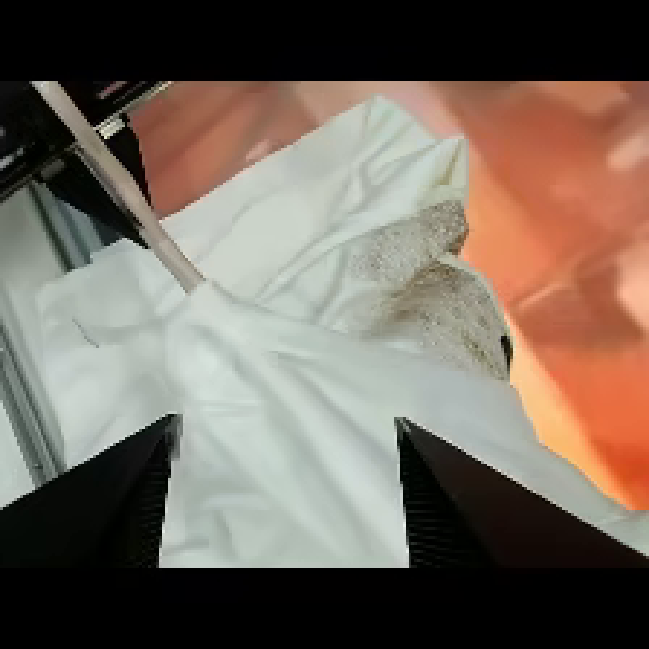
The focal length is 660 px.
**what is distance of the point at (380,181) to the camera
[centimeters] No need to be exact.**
Estimated at 51 cm.

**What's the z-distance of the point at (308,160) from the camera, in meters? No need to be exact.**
Maybe 0.57 m.

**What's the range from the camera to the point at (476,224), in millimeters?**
Depth: 498 mm.

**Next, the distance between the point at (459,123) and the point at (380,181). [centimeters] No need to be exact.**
The distance is about 8 cm.

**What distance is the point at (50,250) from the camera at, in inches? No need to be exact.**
The camera is 25 in from the point at (50,250).

